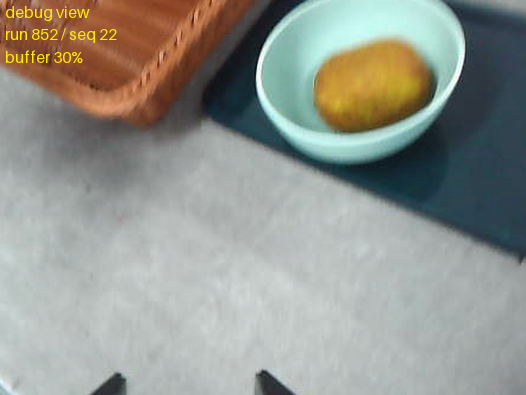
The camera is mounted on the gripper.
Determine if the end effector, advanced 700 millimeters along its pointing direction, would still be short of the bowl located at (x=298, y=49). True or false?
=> False
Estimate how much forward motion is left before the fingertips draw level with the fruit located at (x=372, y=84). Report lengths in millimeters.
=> Approximately 243 millimeters
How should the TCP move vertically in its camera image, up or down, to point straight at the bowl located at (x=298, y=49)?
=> Up
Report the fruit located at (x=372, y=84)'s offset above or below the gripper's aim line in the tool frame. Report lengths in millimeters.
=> 53 millimeters up
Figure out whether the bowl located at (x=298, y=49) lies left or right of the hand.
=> Right
